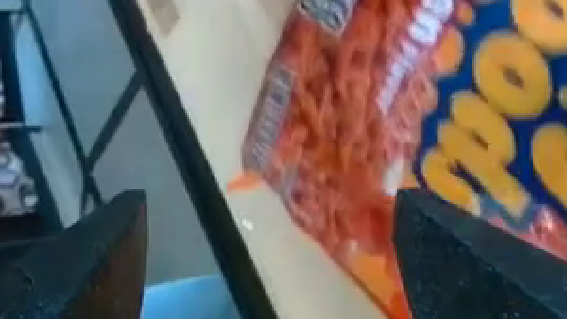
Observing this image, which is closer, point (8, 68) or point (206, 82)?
point (206, 82)

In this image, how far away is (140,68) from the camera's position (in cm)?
27.8

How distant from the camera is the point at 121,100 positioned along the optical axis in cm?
196.9

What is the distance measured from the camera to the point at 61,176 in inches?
95.18

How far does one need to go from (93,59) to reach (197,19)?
1.981 metres

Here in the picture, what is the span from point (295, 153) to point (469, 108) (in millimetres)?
53

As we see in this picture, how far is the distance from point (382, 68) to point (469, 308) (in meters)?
0.062

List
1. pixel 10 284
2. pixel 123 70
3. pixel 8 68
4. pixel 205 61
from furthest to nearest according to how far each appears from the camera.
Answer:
pixel 8 68 > pixel 123 70 > pixel 205 61 > pixel 10 284

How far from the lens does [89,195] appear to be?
225.1 centimetres

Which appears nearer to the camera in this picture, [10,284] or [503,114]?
[10,284]

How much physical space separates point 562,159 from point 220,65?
0.149 m

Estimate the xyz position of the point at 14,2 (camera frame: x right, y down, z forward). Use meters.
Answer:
(-1.172, -0.682, 2.532)

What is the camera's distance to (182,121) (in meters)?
0.257

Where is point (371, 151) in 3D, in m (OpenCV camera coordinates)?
(0.019, -0.002, 0.141)

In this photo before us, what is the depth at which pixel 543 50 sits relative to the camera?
0.107 metres

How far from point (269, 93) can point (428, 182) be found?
5.0 cm

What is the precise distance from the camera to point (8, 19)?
2.574 metres

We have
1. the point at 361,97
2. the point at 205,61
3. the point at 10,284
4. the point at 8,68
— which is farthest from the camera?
the point at 8,68

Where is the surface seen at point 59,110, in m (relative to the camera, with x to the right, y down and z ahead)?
(-0.906, -0.199, 2.399)

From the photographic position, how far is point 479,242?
8.5 cm

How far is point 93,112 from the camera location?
2144mm

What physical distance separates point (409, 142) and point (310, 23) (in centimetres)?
3.7

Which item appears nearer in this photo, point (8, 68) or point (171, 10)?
point (171, 10)
